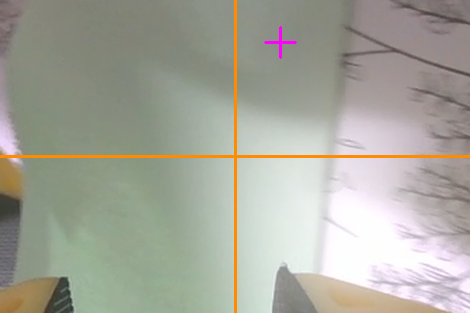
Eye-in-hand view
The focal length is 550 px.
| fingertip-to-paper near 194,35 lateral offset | right by 0.005 m |
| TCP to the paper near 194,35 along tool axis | 0.054 m |
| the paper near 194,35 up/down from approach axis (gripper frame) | up by 0.029 m |
